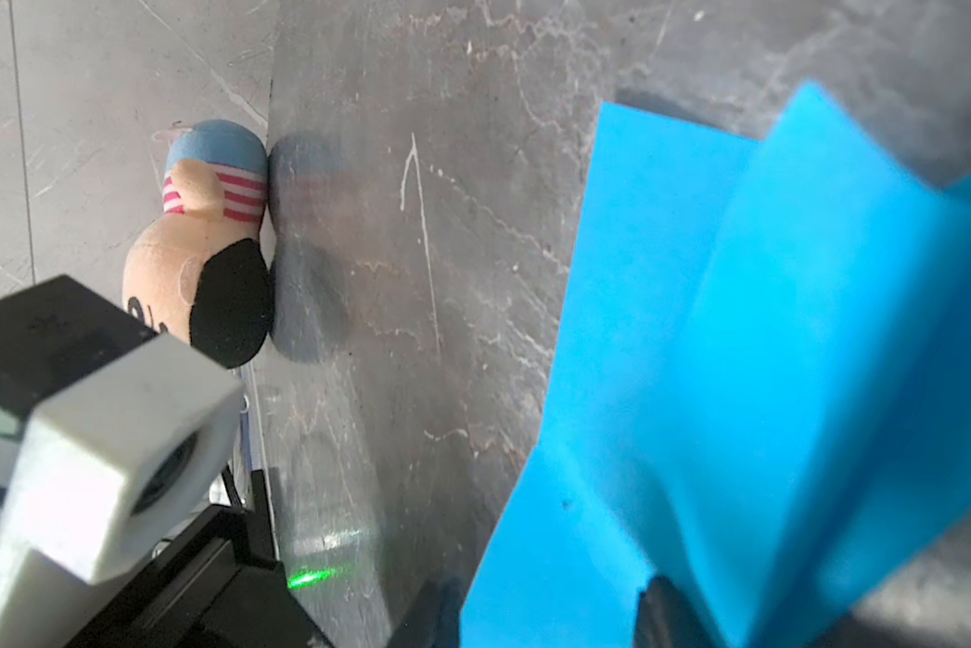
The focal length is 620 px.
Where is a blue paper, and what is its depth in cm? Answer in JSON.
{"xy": [838, 341], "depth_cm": 6.9}
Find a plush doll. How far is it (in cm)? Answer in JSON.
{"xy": [195, 266], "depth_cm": 42.2}
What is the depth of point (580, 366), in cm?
11.4
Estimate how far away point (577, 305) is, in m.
0.12
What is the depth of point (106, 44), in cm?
50.7
